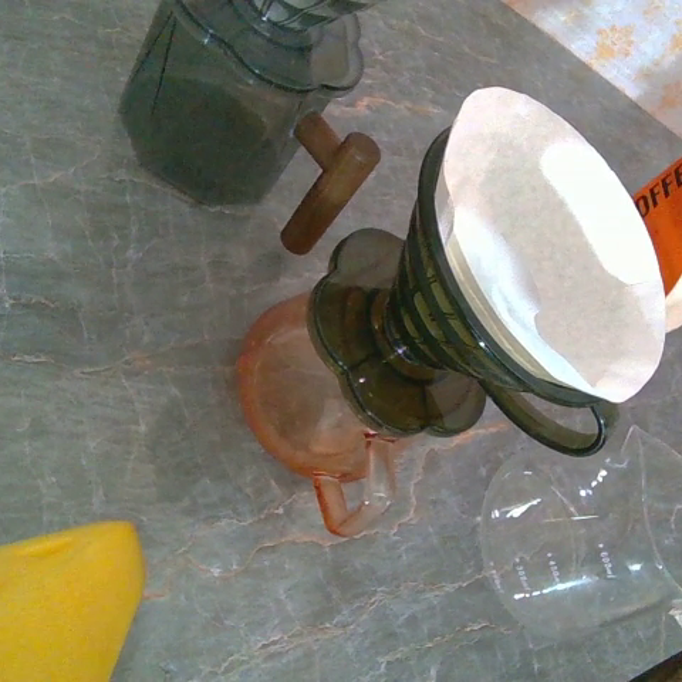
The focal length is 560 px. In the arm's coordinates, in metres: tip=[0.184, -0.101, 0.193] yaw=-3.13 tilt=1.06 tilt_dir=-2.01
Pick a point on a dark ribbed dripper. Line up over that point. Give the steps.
Dark ribbed dripper: at (452, 363)
Spot straight below the gripper: (143, 587)
Offset right in the image ~ 0.055 m
Offset up in the image ~ 0.066 m
Image right, in the arm's axes = (cos(yaw), sin(yaw)) = (cos(-3.13), sin(-3.13)) = (-1.000, -0.012)
Image up, in the arm's axes = (-sin(yaw), cos(yaw)) = (0.012, -1.000)
Move = offset right * image right + offset up * image up = 0.055 * (-1.000, -0.012) + 0.066 * (0.012, -1.000) = (-0.054, -0.067) m
New position = tip + move = (0.184, -0.101) + (-0.054, -0.067) = (0.130, -0.168) m
Distance to move = sqrt((-0.054)**2 + (-0.067)**2) = 0.086 m
Already lined up (within 0.02 m)? 0.086 >= 0.02, so no
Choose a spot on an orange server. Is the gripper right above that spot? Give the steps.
Orange server: at (294, 405)
Spot straight below the gripper: (143, 587)
Offset right in the image ~ 0.041 m
Offset up in the image ~ 0.076 m
Image right, in the arm's axes = (cos(yaw), sin(yaw)) = (cos(-3.13), sin(-3.13)) = (-1.000, -0.012)
Image up, in the arm's axes = (-sin(yaw), cos(yaw)) = (0.012, -1.000)
Move = offset right * image right + offset up * image up = 0.041 * (-1.000, -0.012) + 0.076 * (0.012, -1.000) = (-0.040, -0.076) m
New position = tip + move = (0.184, -0.101) + (-0.040, -0.076) = (0.144, -0.177) m
Distance to move = sqrt((-0.040)**2 + (-0.076)**2) = 0.086 m
Lined up (within 0.02 m)? 0.086 >= 0.02, so no
